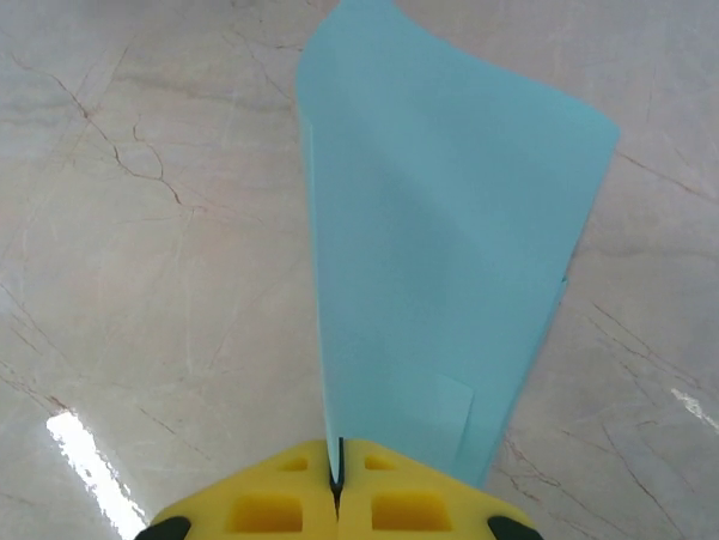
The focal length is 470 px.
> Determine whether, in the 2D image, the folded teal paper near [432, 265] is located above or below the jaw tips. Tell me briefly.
In the 2D image, the folded teal paper near [432, 265] is above the jaw tips.
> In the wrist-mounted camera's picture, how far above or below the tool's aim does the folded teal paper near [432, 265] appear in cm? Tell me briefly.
I'd say 2.1 cm up.
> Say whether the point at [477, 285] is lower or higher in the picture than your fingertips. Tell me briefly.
In the picture, the point at [477, 285] appears higher than the fingertips.
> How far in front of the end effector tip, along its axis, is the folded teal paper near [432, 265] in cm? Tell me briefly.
5.3 cm from the fingertips.
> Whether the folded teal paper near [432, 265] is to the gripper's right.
Yep
